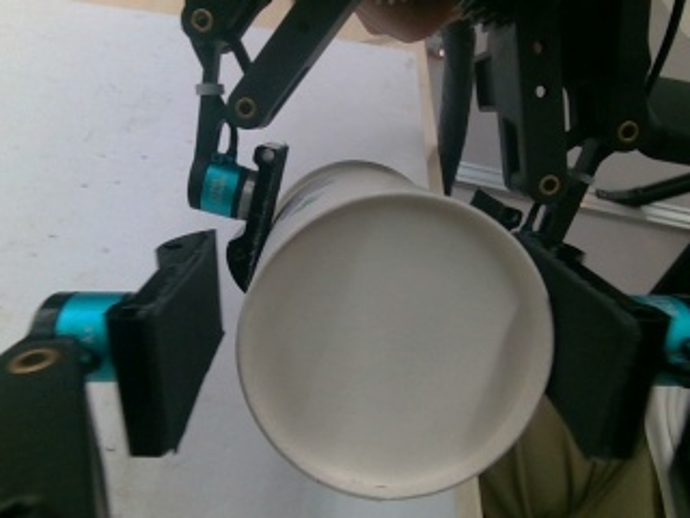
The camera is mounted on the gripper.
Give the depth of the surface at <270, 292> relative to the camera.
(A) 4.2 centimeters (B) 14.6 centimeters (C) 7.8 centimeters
(C) 7.8 centimeters
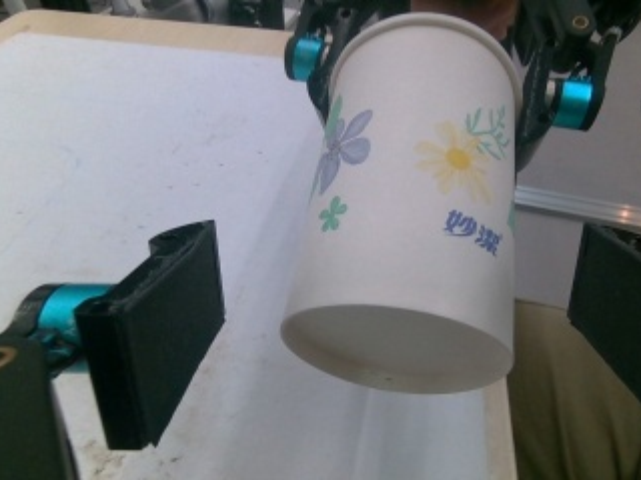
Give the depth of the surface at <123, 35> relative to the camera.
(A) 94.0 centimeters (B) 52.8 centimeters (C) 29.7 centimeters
(B) 52.8 centimeters
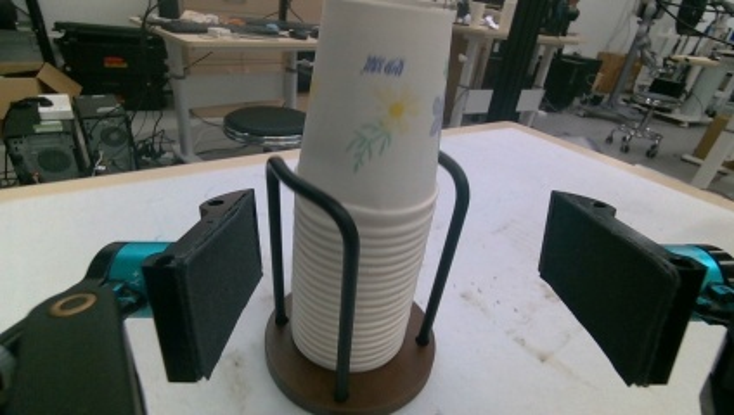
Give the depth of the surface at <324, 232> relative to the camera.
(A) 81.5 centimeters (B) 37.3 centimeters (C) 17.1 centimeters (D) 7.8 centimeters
(C) 17.1 centimeters
